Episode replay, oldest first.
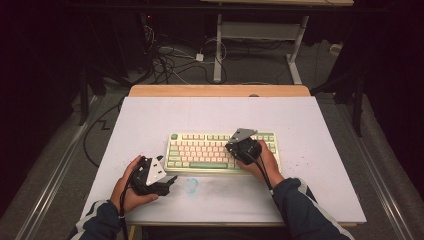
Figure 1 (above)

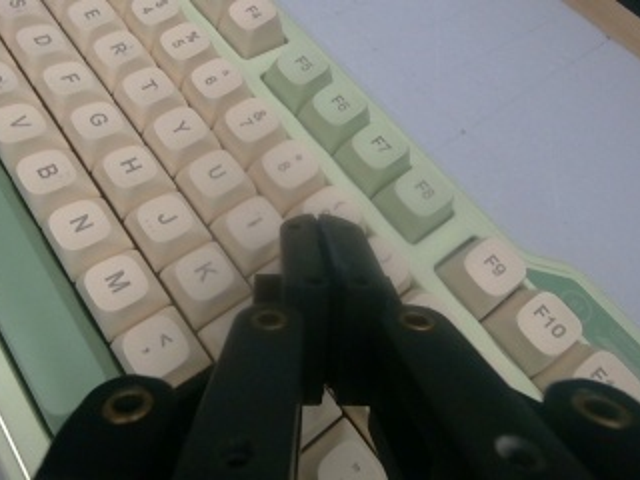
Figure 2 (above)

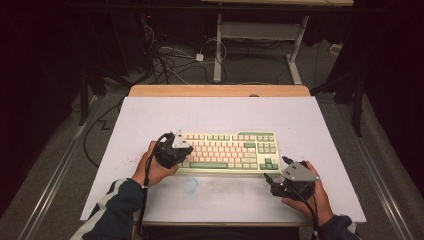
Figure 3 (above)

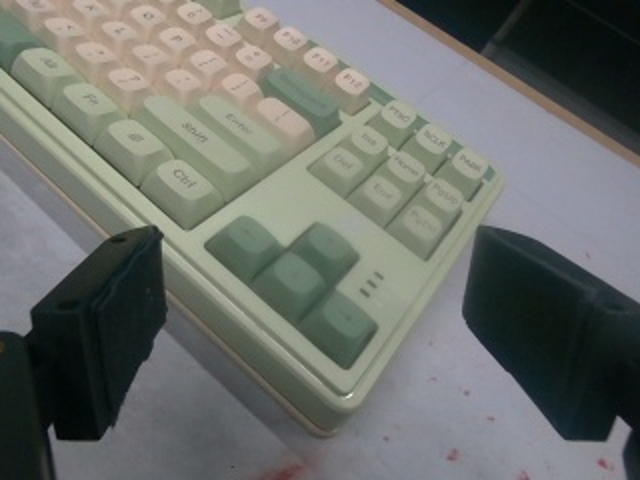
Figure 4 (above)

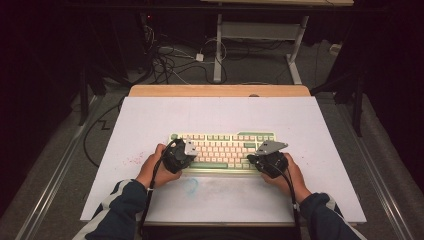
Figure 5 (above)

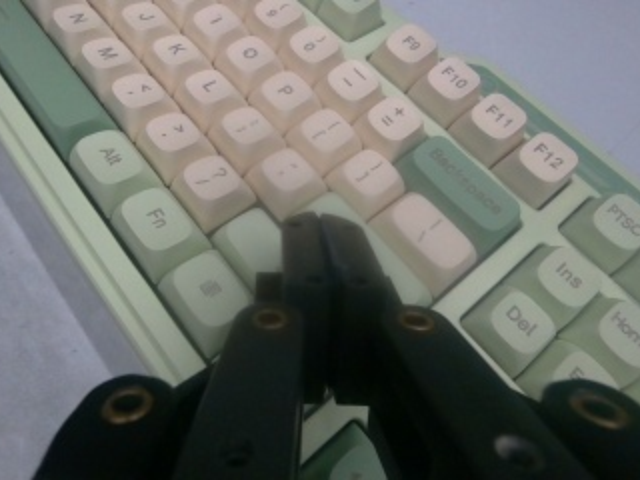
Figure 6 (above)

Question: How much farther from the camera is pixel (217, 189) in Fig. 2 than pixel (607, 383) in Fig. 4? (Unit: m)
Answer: 0.045 m.

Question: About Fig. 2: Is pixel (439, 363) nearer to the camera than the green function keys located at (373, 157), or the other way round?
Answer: Pixel (439, 363).

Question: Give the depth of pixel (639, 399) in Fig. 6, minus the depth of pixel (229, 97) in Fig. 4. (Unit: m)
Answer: -0.064 m.

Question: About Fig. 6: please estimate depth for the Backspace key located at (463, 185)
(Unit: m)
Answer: 0.128 m.

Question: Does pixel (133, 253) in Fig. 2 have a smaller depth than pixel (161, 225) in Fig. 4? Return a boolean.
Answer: True

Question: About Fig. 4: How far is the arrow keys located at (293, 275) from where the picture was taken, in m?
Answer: 0.132 m.

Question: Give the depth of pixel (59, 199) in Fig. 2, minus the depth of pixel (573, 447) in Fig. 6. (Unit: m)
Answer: 0.051 m.

